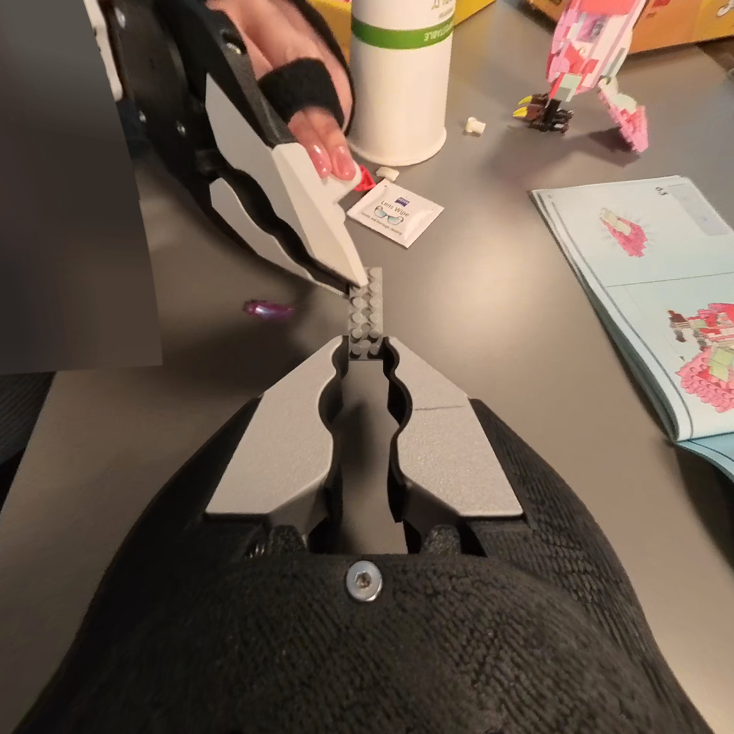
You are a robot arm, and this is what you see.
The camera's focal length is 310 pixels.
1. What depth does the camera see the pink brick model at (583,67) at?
approximately 237 mm
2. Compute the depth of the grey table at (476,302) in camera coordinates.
approximately 197 mm
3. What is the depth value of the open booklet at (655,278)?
approximately 201 mm
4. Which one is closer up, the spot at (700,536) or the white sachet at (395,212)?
the spot at (700,536)
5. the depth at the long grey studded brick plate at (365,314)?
approximately 146 mm
